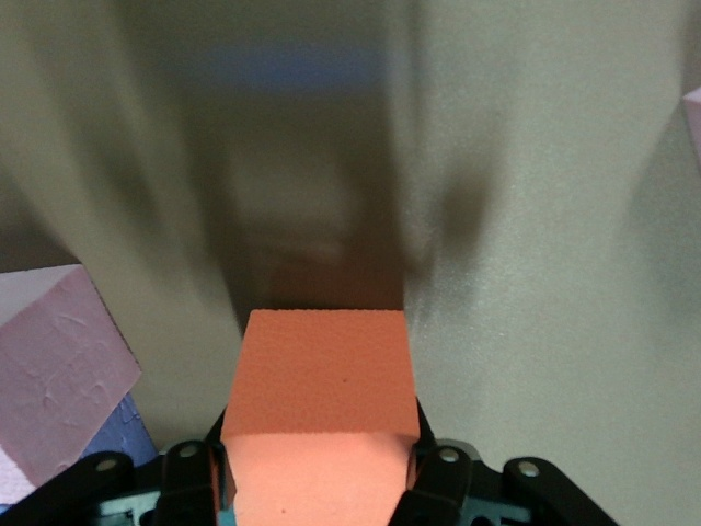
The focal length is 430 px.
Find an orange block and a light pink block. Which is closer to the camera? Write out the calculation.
Orange block: pixel (320, 432), depth ≈ 11.6 cm
Light pink block: pixel (69, 367), depth ≈ 16.2 cm
Depths: 11.6 < 16.2
Closer to the camera: orange block
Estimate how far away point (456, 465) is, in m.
0.110
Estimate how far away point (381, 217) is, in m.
0.147
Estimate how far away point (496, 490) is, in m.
0.107
